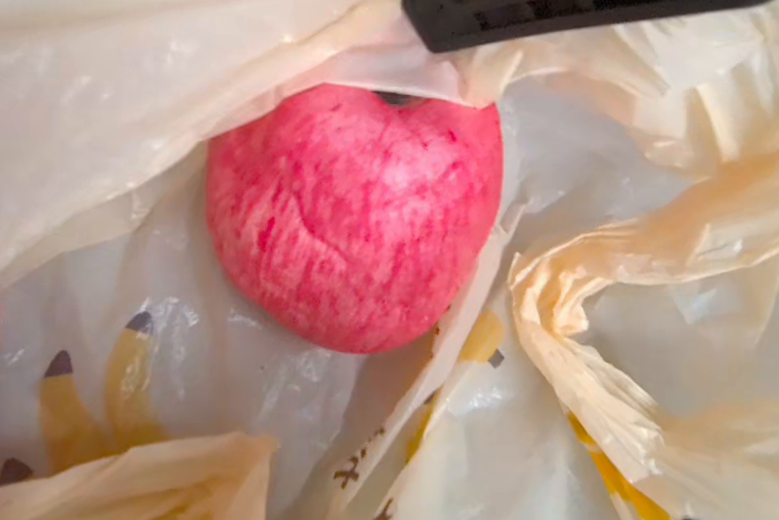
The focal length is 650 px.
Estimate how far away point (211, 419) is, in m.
0.162
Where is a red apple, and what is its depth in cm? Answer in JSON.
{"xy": [354, 190], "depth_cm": 13.4}
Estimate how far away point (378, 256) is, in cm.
13.6
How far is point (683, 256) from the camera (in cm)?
14.4
